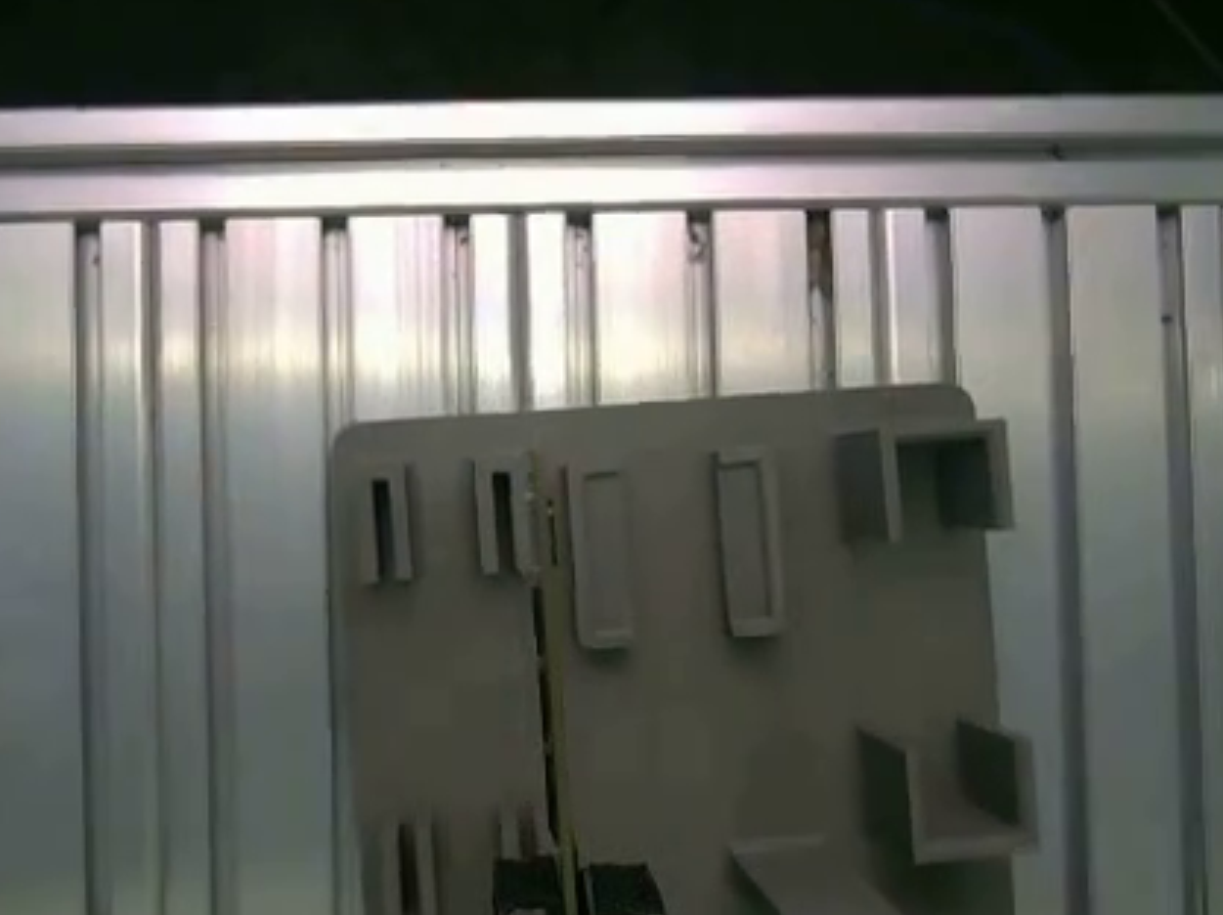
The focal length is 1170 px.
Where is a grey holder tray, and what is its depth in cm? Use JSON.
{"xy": [787, 743], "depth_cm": 36.7}
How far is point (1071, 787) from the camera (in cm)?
37.8
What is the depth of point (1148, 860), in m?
0.378
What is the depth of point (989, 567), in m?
0.380
